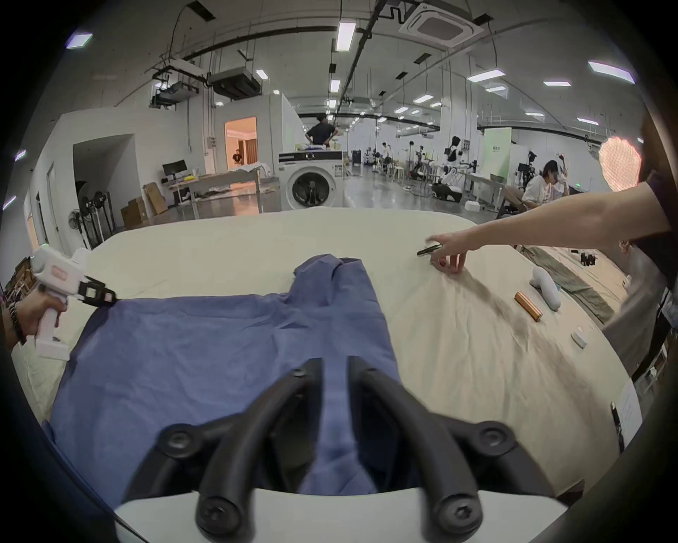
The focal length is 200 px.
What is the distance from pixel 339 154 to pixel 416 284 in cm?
165.4

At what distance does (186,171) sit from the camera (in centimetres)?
423.1

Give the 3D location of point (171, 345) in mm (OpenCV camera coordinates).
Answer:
(-231, 100, 200)

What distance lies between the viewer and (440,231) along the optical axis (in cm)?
59.7

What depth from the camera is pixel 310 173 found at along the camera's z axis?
1.695 m

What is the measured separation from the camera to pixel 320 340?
0.232m

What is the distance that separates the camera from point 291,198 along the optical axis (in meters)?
1.777

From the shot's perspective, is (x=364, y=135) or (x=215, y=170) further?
(x=364, y=135)

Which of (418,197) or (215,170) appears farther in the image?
(215,170)

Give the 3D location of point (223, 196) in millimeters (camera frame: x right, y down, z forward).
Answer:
(-3268, -2141, 4817)

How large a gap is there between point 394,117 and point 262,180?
5.483 meters

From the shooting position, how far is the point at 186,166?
4.102 metres

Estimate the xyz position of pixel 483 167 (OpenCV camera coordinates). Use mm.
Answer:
(3689, -2671, 3791)

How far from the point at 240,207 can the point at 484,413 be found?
13.491 ft

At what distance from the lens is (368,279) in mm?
325

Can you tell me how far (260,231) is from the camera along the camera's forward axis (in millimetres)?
561

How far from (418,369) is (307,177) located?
1926mm

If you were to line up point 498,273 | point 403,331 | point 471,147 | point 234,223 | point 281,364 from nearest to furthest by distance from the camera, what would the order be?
point 281,364 < point 403,331 < point 498,273 < point 234,223 < point 471,147

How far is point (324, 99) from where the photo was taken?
586.8cm

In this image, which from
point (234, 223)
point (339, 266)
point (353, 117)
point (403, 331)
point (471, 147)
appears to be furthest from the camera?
point (353, 117)

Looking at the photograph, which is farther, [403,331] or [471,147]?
[471,147]

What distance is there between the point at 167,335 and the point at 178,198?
20.232 feet

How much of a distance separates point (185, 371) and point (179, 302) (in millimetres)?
152
